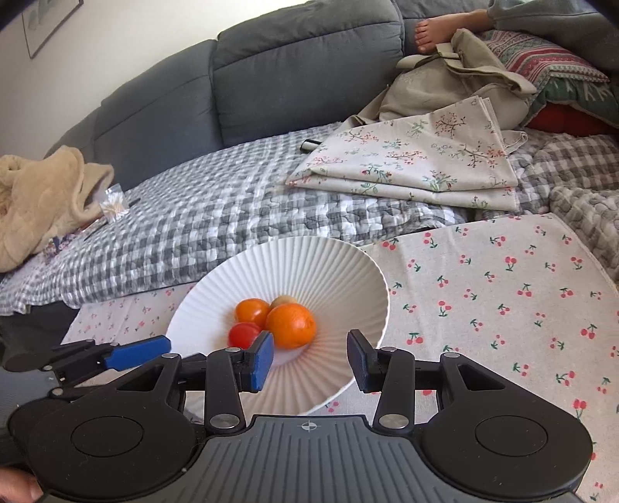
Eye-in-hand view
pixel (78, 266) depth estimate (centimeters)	47.1
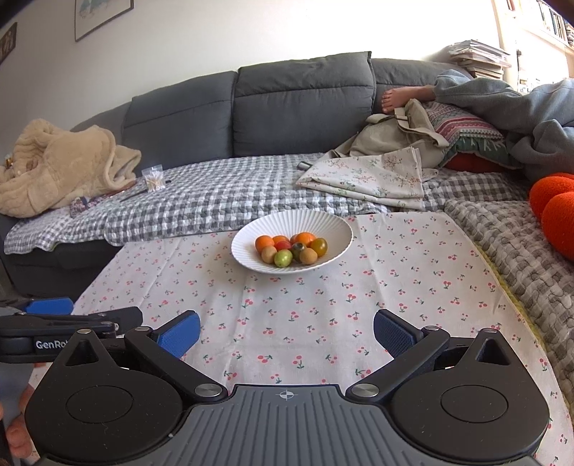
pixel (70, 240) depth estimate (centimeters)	68.3
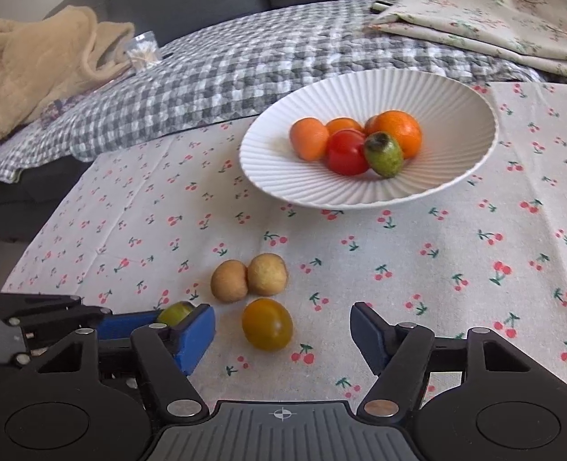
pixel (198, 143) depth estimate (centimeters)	41.7
